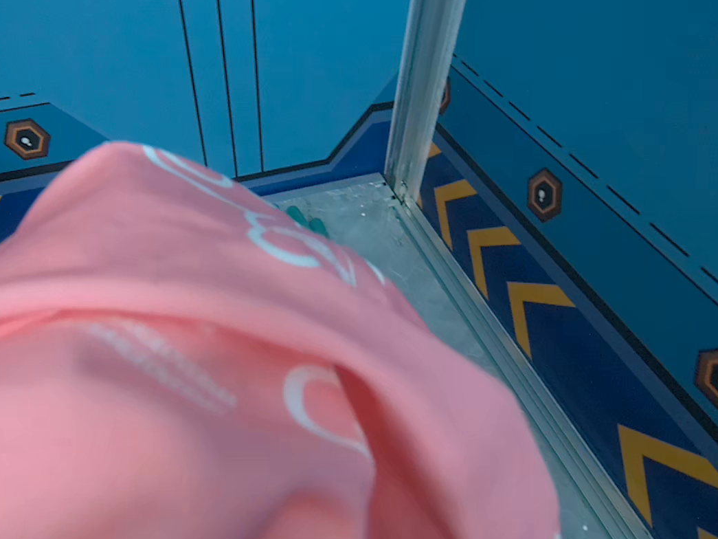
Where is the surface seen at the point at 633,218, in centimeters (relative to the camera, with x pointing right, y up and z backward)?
(20.0, 3.3, -39.3)

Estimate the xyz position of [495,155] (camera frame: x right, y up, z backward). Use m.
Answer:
(0.136, 0.110, -0.527)

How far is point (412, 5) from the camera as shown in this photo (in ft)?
1.821

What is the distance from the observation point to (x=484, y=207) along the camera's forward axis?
561mm

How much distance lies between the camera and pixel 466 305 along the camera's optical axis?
0.548m

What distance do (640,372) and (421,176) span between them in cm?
35.7

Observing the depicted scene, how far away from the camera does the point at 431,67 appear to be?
1.902ft

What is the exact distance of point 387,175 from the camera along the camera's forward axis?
697mm

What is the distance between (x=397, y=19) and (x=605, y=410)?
1.432 ft

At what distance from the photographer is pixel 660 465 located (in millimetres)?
409

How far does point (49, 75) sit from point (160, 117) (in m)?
0.116

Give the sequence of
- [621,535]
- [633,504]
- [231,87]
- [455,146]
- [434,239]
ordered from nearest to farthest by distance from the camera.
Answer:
[621,535], [633,504], [231,87], [455,146], [434,239]

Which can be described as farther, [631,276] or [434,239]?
[434,239]

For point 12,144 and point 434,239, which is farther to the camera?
point 434,239

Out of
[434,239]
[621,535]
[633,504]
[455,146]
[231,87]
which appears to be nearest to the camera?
[621,535]

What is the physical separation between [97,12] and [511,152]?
0.425 m

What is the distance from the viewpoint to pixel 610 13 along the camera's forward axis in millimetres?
385

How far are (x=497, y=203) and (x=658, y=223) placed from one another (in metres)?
0.177

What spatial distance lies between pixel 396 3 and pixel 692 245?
373mm

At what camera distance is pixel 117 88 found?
472mm

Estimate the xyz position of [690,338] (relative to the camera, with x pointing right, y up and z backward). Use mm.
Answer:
(226, -47, -368)

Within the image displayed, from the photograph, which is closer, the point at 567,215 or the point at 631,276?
the point at 631,276

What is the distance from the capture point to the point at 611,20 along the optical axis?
15.14 inches
